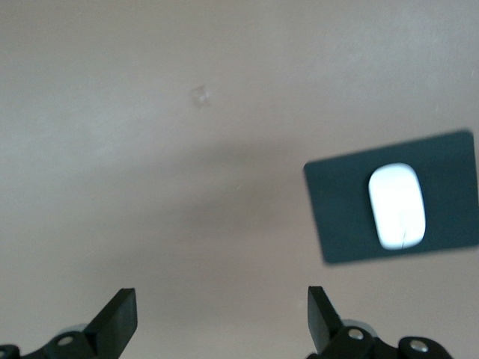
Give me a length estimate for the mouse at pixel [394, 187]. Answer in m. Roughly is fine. It measures roughly 0.12 metres.
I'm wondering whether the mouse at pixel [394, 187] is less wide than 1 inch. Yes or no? No
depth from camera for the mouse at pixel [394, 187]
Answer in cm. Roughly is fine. Maybe 37 centimetres.
